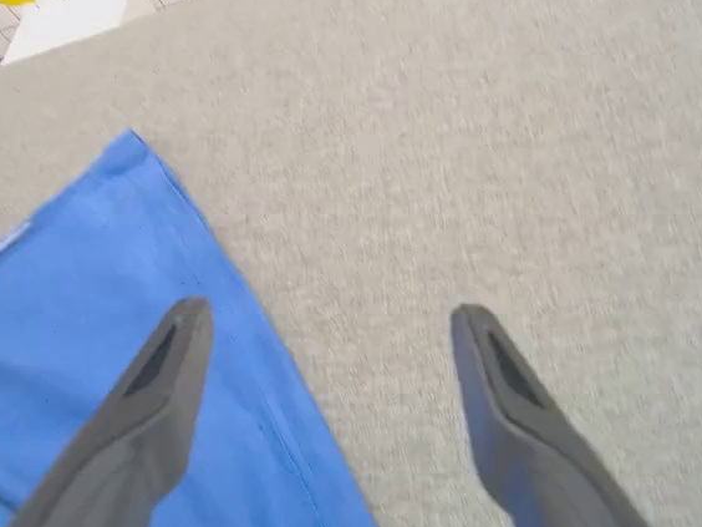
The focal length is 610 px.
**Is point (156, 454) or is point (50, 439) the farther one from the camera?**
point (50, 439)

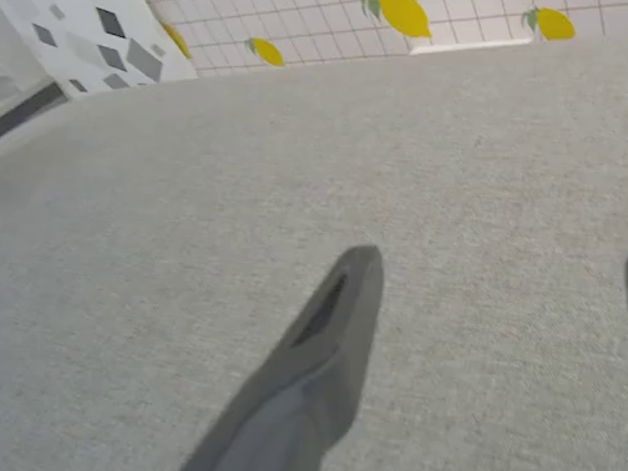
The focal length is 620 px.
**Is point (594, 197) or is point (499, 65) the farther one from the camera?**
point (499, 65)

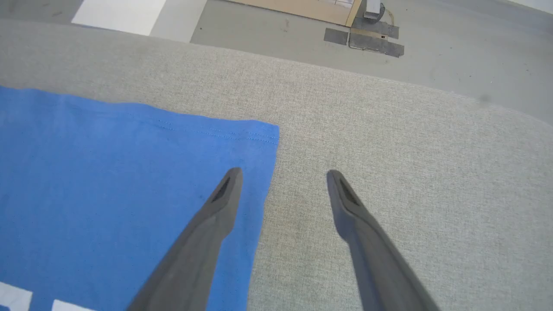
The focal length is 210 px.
**Is point (504, 80) or is point (429, 183) the farther one from the camera?**
point (504, 80)

